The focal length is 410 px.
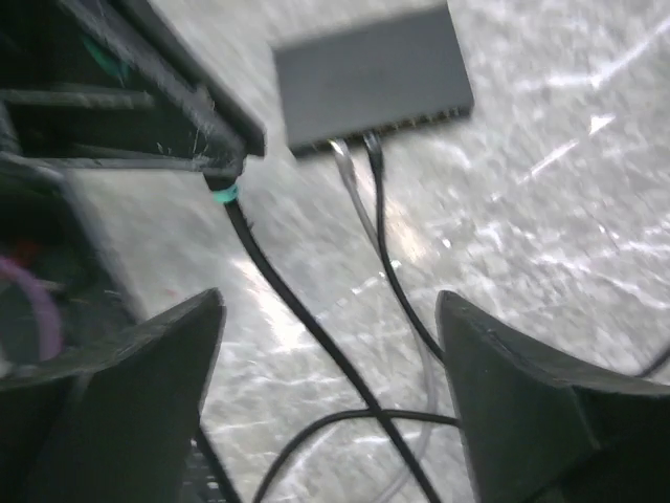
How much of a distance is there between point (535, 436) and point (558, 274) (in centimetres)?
28.5

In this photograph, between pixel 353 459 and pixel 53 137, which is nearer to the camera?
pixel 53 137

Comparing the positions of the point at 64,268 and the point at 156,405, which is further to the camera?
the point at 64,268

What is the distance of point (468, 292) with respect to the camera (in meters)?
0.33

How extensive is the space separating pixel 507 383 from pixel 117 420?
0.08 metres

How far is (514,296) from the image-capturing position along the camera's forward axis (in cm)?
32.6

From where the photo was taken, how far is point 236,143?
0.15 meters

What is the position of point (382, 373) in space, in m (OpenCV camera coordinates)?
(0.032, 0.099, 0.329)

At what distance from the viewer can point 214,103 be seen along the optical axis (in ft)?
0.50

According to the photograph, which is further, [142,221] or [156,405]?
[142,221]

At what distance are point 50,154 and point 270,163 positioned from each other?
0.765 ft

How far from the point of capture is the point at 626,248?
0.32 m

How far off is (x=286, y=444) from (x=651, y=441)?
0.32 metres

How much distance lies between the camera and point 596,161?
0.33 m

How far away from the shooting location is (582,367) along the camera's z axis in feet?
0.27

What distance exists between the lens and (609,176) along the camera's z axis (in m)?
0.33

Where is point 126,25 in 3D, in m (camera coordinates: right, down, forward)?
(-0.073, -0.075, 0.137)

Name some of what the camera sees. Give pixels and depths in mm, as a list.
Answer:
- switch (372, 73): 347 mm
- green boot (222, 193): 163 mm
